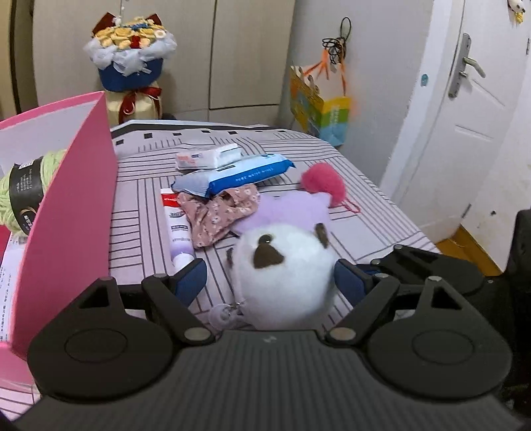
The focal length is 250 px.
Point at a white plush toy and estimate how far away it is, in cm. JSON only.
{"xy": [282, 265], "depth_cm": 14.4}
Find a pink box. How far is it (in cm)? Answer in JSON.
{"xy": [67, 247], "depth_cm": 10.4}
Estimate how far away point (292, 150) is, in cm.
41.8
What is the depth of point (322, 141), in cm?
46.8
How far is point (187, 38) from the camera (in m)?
0.73
